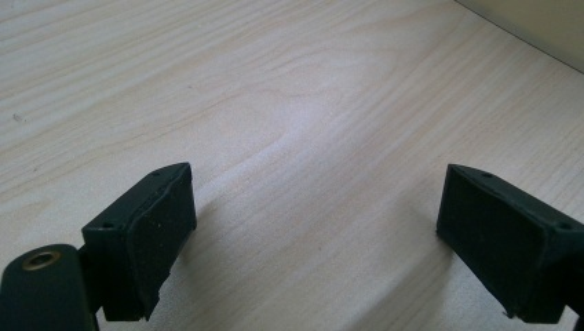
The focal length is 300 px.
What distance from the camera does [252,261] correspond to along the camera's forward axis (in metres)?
0.10

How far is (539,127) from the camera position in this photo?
128 millimetres

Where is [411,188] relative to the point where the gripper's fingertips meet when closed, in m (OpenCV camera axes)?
(0.036, 0.001, 0.001)

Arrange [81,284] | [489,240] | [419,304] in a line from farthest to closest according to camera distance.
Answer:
1. [419,304]
2. [489,240]
3. [81,284]

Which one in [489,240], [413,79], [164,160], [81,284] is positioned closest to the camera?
[81,284]

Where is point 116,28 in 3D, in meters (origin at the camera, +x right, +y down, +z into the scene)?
(-0.088, -0.069, 0.149)

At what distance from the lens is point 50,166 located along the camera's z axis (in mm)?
115

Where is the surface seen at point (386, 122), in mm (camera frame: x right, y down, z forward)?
(40, -19, 127)

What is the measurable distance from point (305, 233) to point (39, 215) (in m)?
0.10

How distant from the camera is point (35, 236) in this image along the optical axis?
103 mm

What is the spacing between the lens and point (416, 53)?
14.6 cm

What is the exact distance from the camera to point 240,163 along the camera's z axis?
117mm

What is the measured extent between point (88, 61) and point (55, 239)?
0.08 m

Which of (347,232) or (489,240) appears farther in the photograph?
(347,232)

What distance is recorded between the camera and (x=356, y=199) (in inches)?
4.41

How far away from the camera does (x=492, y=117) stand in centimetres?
13.0

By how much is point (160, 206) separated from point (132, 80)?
0.09 metres

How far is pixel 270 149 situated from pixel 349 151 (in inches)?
1.25

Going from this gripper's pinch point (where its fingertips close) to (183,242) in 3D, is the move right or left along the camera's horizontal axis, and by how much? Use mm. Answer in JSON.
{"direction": "left", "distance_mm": 40}

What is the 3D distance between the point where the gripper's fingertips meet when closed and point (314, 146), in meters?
0.02

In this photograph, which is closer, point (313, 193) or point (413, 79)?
point (313, 193)

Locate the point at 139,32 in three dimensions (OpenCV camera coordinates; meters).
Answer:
(-0.076, -0.067, 0.148)

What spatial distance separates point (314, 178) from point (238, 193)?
1.15 inches

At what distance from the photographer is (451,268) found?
0.10m

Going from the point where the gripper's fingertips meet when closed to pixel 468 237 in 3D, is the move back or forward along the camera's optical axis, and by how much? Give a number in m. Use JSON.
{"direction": "back", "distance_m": 0.032}

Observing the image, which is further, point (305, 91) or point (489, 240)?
point (305, 91)

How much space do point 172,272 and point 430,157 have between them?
105mm
